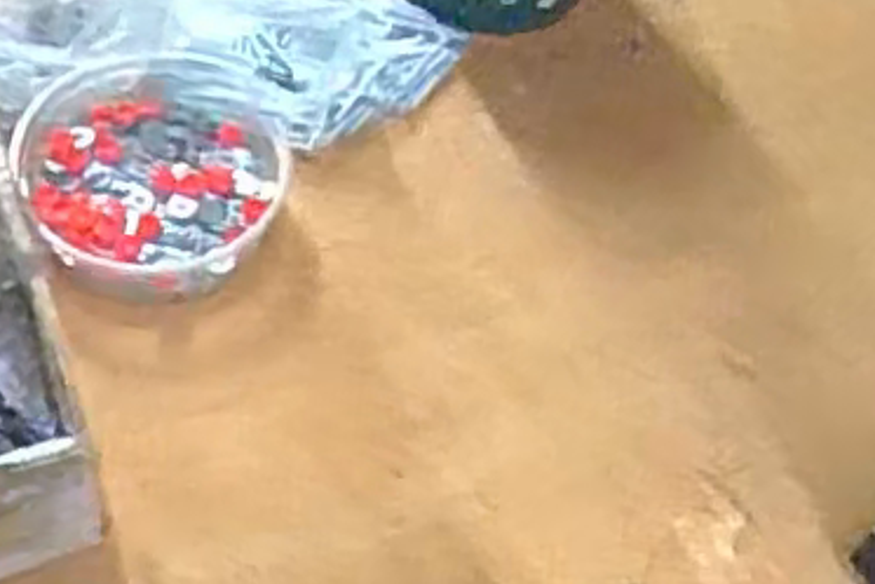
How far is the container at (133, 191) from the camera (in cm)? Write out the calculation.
Edges: (10, 172), (292, 172)
Physical span ≈ 12.2 cm
Span in the image = 292 - 10 = 282 px
Focal length ≈ 1360 px
Distance from the camera = focal length * physical span / span in the image = 1360 * 12.2 / 282 = 58.8 cm
